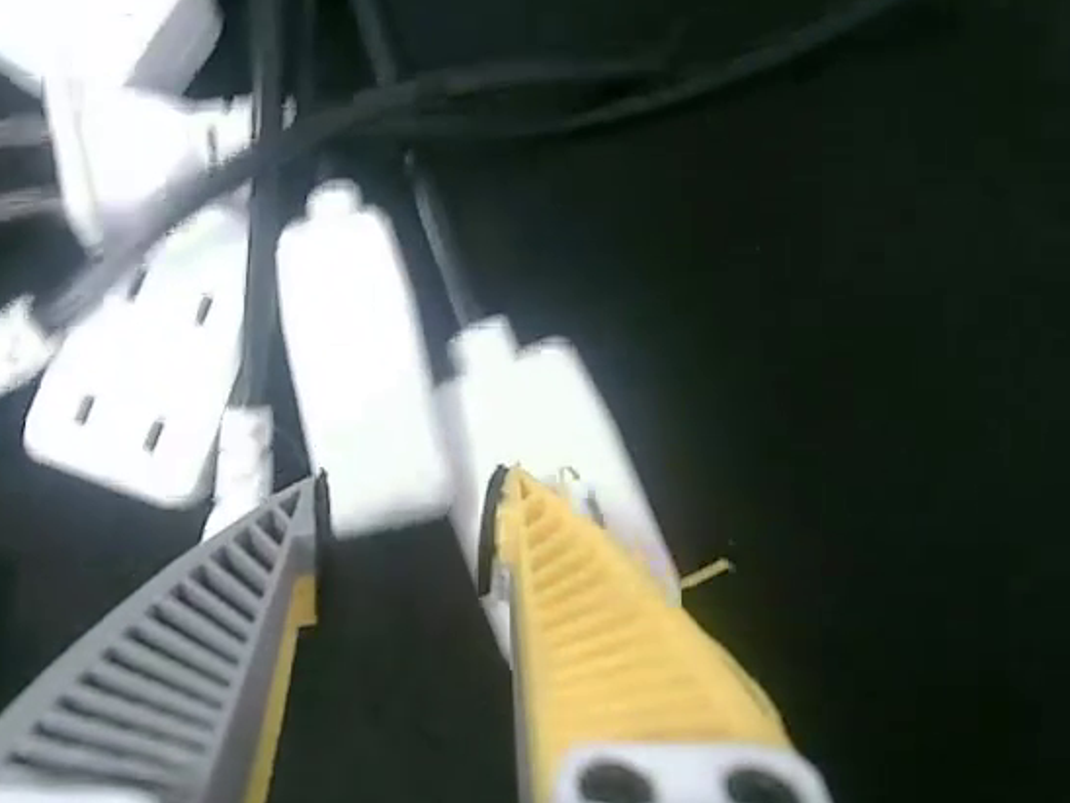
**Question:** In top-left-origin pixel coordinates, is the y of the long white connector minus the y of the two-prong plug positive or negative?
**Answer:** positive

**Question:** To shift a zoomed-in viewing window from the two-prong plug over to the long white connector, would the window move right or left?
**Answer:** right

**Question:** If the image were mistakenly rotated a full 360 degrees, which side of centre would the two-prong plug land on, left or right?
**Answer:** left

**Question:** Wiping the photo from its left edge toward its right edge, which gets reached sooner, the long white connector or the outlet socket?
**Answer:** the outlet socket

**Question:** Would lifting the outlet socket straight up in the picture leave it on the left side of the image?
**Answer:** yes

